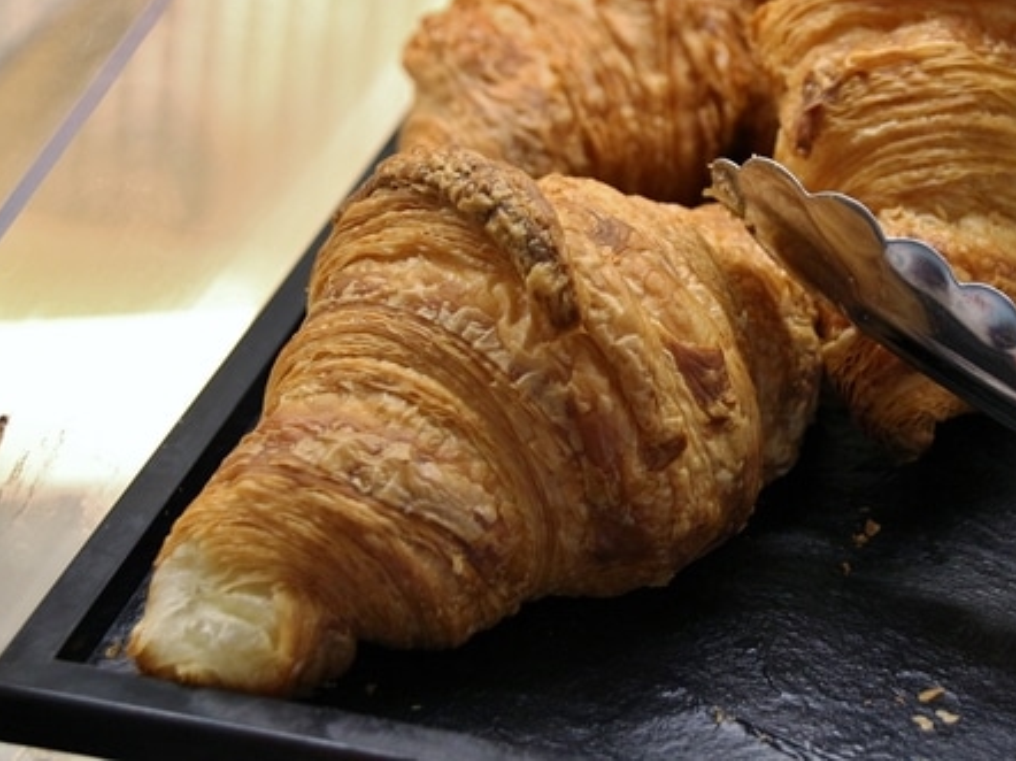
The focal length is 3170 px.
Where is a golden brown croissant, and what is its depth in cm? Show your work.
Location: (488, 421)
Endpoints: (129, 649), (764, 256)
Span in pixels = √((764 − 129)² + (649 − 256)²) = 747 px
True span ≈ 13.7 cm
Distance = focal length × true span ÷ span in pixels = 3170 × 13.7 ÷ 747 = 58.1 cm
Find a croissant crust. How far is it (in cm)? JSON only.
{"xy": [610, 42], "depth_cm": 71.4}
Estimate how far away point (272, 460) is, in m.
0.575
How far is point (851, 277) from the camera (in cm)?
60.5
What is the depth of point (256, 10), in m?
0.862
